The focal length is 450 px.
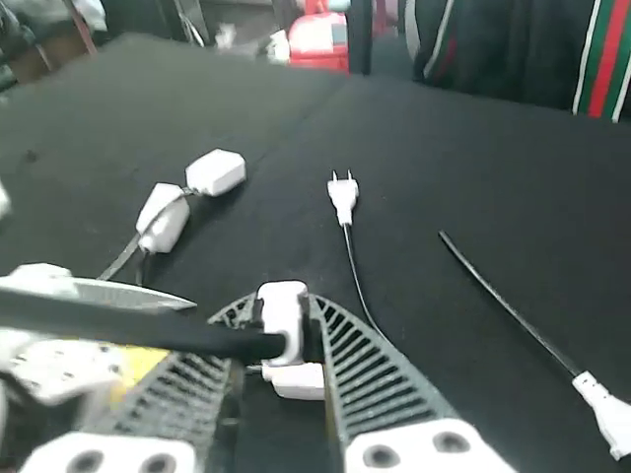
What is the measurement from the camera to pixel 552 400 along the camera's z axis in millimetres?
244

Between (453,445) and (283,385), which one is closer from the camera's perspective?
(453,445)

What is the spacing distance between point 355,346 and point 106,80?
592mm

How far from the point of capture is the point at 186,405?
86 millimetres

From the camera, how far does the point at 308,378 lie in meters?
0.251

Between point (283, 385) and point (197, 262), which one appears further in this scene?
point (197, 262)

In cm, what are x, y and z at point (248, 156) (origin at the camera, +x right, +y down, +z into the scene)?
(-5.8, -7.1, 43.1)

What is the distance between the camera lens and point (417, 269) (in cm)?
31.2

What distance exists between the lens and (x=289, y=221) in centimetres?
36.6

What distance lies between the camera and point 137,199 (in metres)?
0.415

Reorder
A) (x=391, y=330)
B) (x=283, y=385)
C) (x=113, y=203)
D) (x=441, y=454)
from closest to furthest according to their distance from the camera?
(x=441, y=454) → (x=283, y=385) → (x=391, y=330) → (x=113, y=203)

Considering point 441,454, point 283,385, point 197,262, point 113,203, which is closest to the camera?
point 441,454

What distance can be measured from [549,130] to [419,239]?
17.2 cm

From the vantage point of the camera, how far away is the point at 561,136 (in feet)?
1.266

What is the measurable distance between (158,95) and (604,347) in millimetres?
503

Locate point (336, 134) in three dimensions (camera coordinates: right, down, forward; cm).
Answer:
(2.6, -9.3, 43.4)

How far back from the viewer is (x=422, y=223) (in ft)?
1.118

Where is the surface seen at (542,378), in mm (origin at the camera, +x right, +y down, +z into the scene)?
(131, 83, 252)

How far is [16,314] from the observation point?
0.067 m

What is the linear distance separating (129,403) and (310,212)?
0.950ft

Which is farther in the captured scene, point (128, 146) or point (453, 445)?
point (128, 146)

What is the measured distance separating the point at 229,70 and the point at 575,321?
46.4 centimetres

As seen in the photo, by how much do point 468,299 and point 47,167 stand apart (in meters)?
0.430
